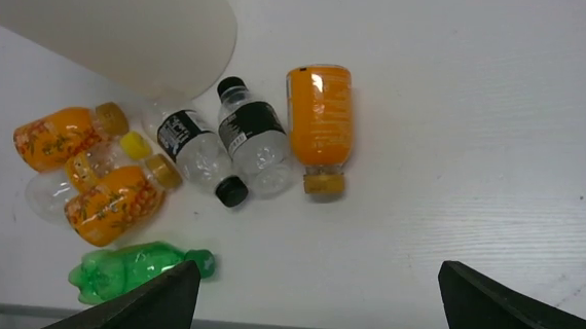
**Question:** If I wanted my jaws lined up with the orange bottle near 319,87, how far would I slide sideways? [millimetres]
**Answer:** 1 to the right

**Question:** Question for the scene: gripper goes 350 millimeters ahead in its facing direction — is the orange bottle near 319,87 still beyond it? Write 1 for yes and 0 for no.
**Answer:** 0

